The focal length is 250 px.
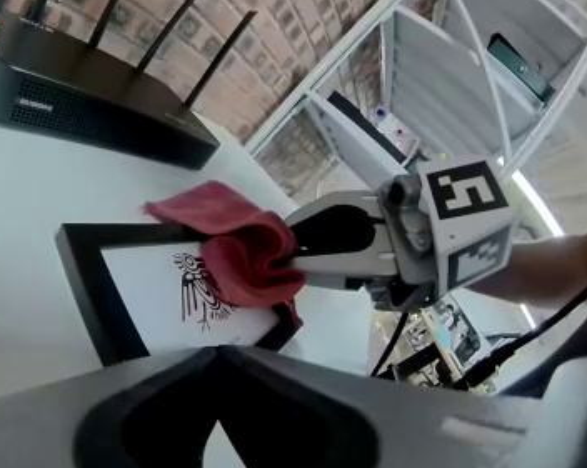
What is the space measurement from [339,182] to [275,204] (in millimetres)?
1366

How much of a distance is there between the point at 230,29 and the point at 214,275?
558 millimetres

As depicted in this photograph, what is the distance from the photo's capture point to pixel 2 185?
0.242 ft

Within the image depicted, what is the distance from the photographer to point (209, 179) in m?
0.312

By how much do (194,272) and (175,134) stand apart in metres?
0.154

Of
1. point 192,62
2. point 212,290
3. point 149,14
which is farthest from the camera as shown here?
point 192,62

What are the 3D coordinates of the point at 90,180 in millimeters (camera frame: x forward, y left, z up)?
(135, 138, 38)

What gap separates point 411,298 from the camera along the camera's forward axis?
0.681 feet

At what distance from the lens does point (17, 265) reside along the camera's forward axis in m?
0.066

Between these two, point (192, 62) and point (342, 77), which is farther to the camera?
point (342, 77)

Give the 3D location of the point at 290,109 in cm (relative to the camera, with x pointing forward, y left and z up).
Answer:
(76.0, -0.7, 39.3)

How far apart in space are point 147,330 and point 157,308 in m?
0.015

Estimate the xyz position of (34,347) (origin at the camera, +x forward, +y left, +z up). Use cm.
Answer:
(5.7, 9.2, -4.5)

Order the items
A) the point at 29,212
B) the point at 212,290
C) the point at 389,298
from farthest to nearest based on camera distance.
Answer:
the point at 389,298 → the point at 212,290 → the point at 29,212

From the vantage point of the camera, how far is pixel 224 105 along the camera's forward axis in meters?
0.629

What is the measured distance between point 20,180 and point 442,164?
1.004ft

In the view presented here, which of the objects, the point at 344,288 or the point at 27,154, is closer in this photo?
the point at 27,154

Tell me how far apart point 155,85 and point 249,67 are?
39.8 centimetres

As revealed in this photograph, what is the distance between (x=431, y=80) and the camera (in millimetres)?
946

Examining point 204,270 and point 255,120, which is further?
point 255,120

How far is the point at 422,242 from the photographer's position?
19.8cm

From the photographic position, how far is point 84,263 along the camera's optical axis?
0.284 feet

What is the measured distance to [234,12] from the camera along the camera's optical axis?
418mm
